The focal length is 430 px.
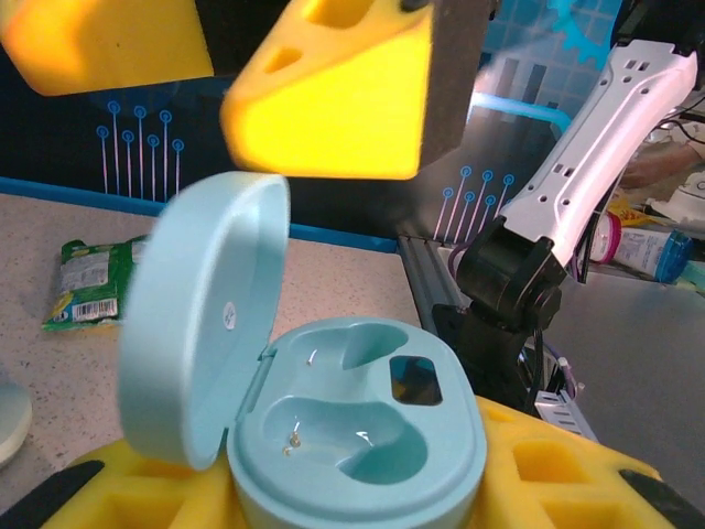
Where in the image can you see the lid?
(204, 331)

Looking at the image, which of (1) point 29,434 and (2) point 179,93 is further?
(2) point 179,93

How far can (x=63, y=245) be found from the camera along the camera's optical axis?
47.4 centimetres

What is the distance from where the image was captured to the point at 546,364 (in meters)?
0.46

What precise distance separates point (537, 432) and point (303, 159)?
6.2 centimetres

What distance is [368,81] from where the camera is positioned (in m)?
0.07

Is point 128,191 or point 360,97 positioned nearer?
point 360,97

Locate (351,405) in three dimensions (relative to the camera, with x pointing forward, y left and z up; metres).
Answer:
(0.067, 0.000, -0.022)

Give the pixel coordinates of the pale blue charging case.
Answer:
(364, 430)

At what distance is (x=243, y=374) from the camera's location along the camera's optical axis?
73mm

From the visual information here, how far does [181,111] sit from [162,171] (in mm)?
99

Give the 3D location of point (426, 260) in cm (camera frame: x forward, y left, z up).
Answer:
(65.4, -11.3, 0.5)

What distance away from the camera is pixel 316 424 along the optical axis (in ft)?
0.22

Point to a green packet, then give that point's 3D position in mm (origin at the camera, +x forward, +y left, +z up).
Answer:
(94,281), at (412, 250, -17)

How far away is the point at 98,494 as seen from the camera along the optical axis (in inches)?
2.15

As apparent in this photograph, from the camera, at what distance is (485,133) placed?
2.128 feet

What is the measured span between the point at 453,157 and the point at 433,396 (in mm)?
638

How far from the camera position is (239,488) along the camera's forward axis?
0.182 ft

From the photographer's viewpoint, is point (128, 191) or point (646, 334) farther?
point (128, 191)

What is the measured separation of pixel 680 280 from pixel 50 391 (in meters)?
0.93
